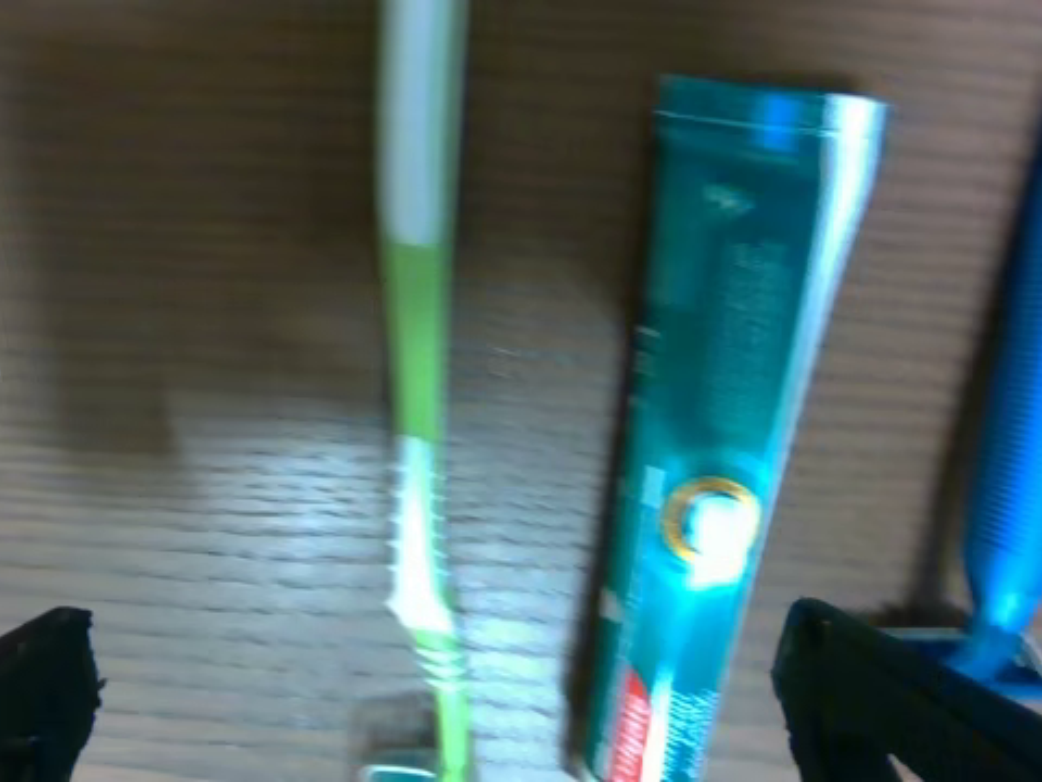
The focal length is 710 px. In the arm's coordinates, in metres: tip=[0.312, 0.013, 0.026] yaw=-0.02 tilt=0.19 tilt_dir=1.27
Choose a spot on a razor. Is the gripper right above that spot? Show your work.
Razor: at (1036, 392)
Spot straight below the gripper: (406, 531)
Offset right in the image ≈ 0.107 m
Offset up in the image ≈ 0.027 m
Image right, in the arm's axes = (cos(yaw), sin(yaw)) = (cos(-0.02), sin(-0.02)) = (1.000, -0.020)
Image up, in the arm's axes = (-sin(yaw), cos(yaw)) = (0.020, 1.000)
Move = offset right · image right + offset up · image up = 0.107 · (1.000, -0.020) + 0.027 · (0.020, 1.000) = (0.108, 0.025) m
Target = tip + move = (0.312, 0.013) + (0.108, 0.025) = (0.420, 0.038) m
Length of the move = √(0.108² + 0.025²) = 0.111 m
Lined up (within 0.02 m)? 0.111 ≥ 0.02, so no
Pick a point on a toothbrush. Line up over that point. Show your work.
Toothbrush: at (417, 435)
Spot straight below the gripper: (406, 531)
Offset right in the image ≈ 0.003 m
Offset up in the image ≈ 0.018 m
Image right, in the arm's axes = (cos(yaw), sin(yaw)) = (cos(-0.02), sin(-0.02)) = (1.000, -0.020)
Image up, in the arm's axes = (-sin(yaw), cos(yaw)) = (0.020, 1.000)
Move = offset right · image right + offset up · image up = 0.003 · (1.000, -0.020) + 0.018 · (0.020, 1.000) = (0.003, 0.018) m
Target = tip + move = (0.312, 0.013) + (0.003, 0.018) = (0.315, 0.031) m
Length of the move = √(0.003² + 0.018²) = 0.018 m
Lined up to begin with (within 0.02 m)? 0.018 < 0.02, so yes
